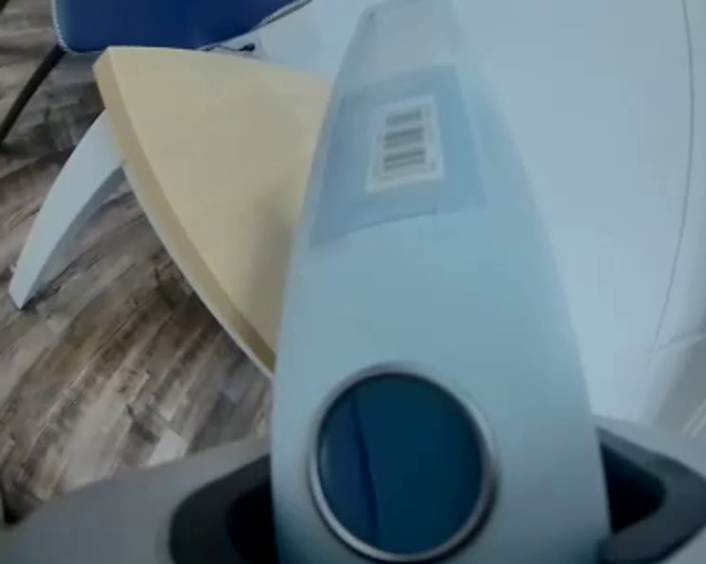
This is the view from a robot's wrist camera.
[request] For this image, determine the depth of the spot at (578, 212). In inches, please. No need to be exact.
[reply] 40 inches
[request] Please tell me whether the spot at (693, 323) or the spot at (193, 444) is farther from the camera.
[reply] the spot at (693, 323)
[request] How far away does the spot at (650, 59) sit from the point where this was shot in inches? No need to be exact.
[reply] 22 inches
